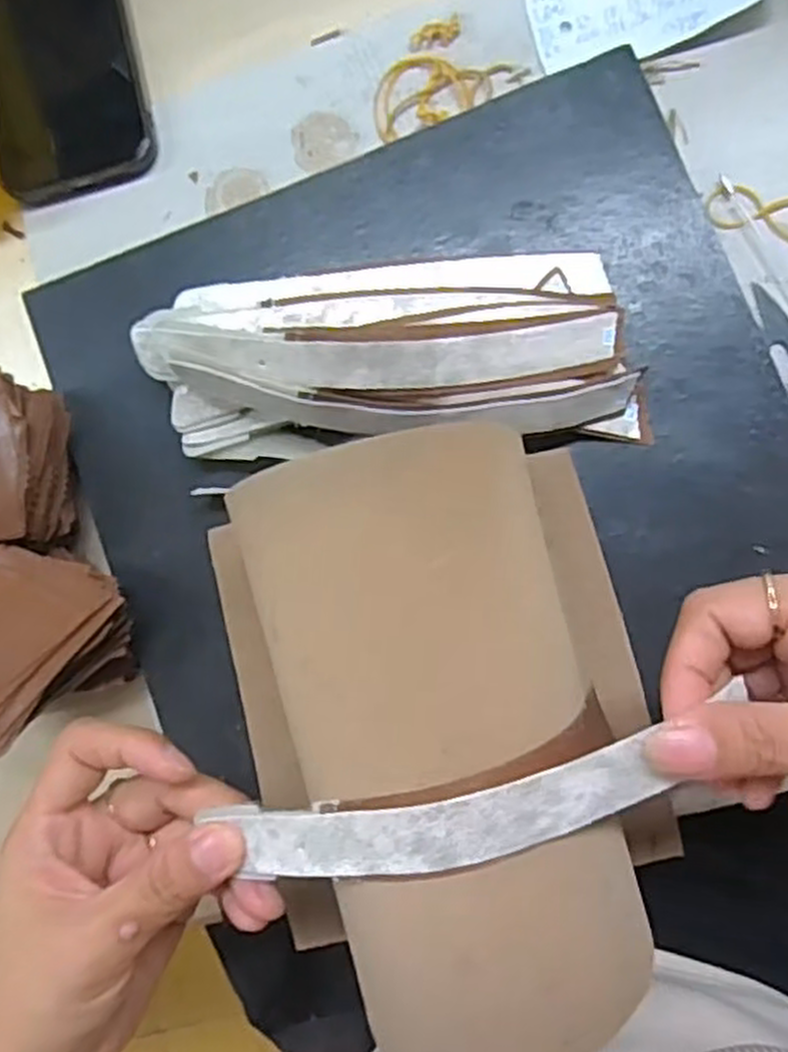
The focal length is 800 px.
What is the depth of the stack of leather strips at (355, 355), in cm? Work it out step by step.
Endpoints: (139, 365), (620, 332)
True size ~ 20.2 cm
Size in pixels = sqrt((620 - 139)**2 + (365 - 332)**2) = 482 px
Depth = focal length * true size / size in pixels = 800 * 20.2 / 482 = 33.5 cm
